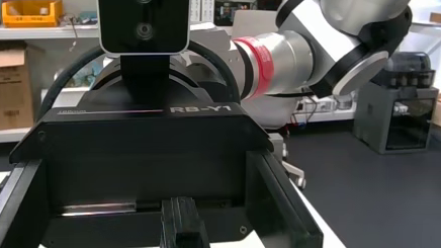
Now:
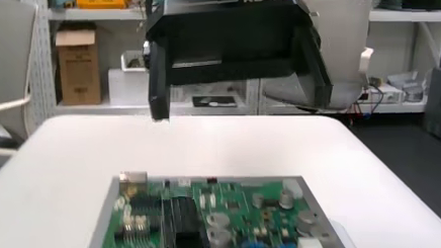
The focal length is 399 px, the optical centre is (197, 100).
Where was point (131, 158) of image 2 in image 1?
hidden
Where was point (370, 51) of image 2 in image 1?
hidden
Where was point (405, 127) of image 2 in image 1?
[338, 134]
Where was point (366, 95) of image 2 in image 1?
[301, 106]
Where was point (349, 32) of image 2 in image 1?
hidden
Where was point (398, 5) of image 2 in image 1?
hidden
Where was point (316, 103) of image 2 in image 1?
moved
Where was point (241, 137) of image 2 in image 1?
hidden
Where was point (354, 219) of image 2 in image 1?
out of view
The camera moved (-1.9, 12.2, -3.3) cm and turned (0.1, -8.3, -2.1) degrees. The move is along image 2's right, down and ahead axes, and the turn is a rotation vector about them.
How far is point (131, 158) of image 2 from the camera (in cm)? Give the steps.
Match in image 1: hidden, so can't triangulate
Estimated depth ≈ 78.0 cm
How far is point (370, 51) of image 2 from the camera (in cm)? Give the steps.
Match in image 1: hidden, so can't triangulate
Estimated depth ≈ 220.0 cm
